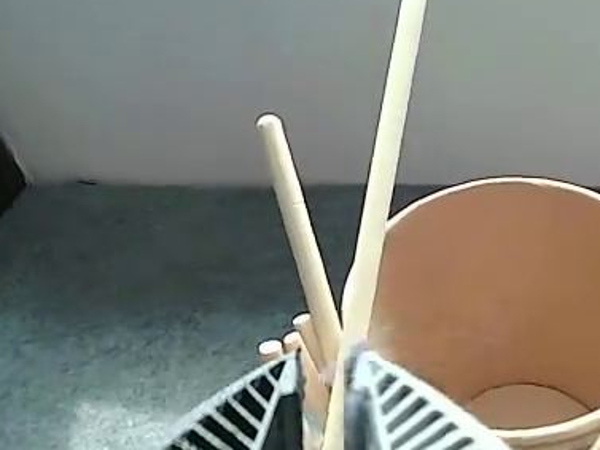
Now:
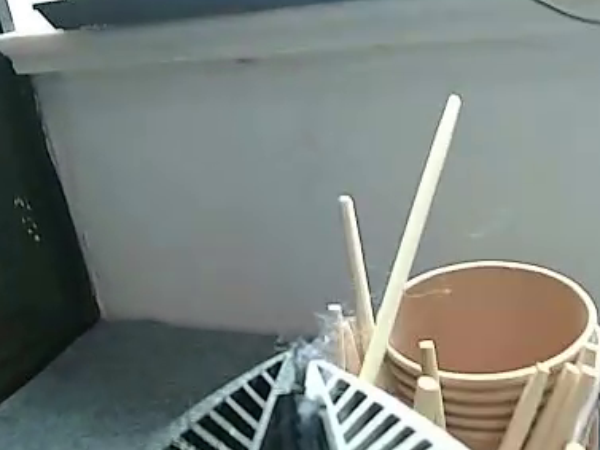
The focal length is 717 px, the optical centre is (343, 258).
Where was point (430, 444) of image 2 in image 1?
on the gripper
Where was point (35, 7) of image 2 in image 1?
out of view
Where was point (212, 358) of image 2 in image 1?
[162, 226]
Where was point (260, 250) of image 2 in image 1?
[195, 93]
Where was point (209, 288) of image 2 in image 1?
[143, 141]
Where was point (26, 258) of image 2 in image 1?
out of view
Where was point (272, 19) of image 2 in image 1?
out of view
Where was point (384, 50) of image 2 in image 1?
out of view
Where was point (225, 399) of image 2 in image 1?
on the gripper
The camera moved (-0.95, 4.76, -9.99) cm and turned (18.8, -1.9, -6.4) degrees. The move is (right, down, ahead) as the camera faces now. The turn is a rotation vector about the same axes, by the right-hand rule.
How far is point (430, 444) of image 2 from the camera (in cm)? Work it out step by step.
Match in image 1: it moves with the camera, so can't triangulate
Depth ≈ 10.7 cm
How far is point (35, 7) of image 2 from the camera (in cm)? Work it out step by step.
Match in image 1: out of view, so can't triangulate
Depth ≈ 49.2 cm
